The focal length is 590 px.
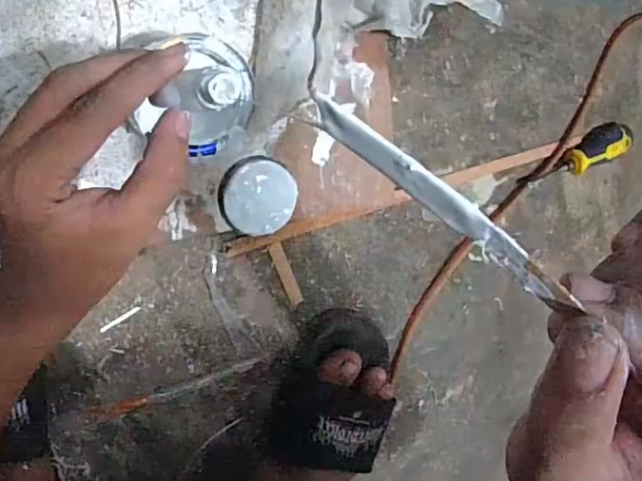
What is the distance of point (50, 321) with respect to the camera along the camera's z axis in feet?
0.835

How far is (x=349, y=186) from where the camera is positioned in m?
0.465

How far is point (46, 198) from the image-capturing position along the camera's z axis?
0.214 meters

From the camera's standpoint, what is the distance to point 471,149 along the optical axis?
1.691ft

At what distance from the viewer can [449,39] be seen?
472 millimetres

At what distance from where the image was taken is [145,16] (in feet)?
1.189

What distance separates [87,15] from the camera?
0.344 m

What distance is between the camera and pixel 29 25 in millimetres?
327

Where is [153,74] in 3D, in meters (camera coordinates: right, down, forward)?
(-0.065, -0.068, 0.224)

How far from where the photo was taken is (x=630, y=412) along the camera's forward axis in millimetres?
159

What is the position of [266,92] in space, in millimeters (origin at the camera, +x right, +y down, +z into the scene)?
(-35, -103, 401)

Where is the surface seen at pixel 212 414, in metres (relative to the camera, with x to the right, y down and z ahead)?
(-0.091, 0.150, 0.483)
